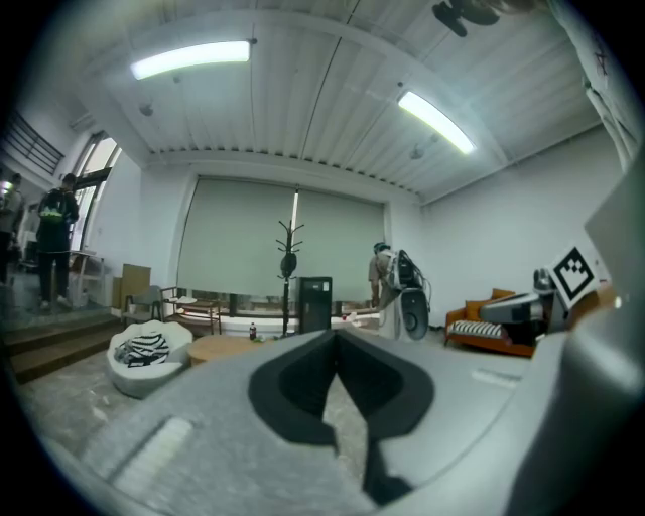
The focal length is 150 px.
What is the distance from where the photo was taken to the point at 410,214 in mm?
2809

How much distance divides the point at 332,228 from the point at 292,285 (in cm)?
108.6

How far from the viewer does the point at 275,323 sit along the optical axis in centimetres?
186.7

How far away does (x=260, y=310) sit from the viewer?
204.3 centimetres

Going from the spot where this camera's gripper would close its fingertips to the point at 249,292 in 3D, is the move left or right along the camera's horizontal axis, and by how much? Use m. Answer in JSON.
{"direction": "left", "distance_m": 1.102}

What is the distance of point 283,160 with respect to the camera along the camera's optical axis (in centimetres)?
201.1

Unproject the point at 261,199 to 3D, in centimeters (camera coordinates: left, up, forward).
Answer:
(101.8, 82.2, 212.3)

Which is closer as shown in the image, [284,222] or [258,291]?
[258,291]

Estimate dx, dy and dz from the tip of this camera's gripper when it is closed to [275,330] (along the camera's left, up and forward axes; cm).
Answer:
(69.4, -94.5, 167.5)

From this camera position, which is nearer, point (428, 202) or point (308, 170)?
point (308, 170)

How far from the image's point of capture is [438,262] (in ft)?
8.611

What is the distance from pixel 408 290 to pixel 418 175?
2219 mm

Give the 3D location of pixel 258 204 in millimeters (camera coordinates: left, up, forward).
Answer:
(1051, 737, 2101)

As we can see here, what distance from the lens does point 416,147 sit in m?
1.394

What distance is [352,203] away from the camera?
2.617 metres

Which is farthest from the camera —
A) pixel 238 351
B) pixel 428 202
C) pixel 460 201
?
pixel 428 202

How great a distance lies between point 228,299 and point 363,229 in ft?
7.976

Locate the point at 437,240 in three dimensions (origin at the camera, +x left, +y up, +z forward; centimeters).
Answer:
(-220.0, 25.7, 268.0)

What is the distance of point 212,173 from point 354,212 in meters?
2.441

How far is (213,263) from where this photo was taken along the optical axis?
1.802 metres

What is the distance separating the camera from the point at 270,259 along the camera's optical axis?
6.800 feet

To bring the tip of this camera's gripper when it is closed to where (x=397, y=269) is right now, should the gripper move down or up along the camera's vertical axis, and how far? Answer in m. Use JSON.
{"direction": "down", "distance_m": 0.097}

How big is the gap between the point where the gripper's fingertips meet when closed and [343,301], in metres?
2.357

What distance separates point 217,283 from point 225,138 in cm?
199.3

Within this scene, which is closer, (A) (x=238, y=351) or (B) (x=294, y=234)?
(A) (x=238, y=351)

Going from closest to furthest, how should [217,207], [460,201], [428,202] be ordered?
[217,207], [460,201], [428,202]

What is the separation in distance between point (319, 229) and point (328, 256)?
1.464 ft
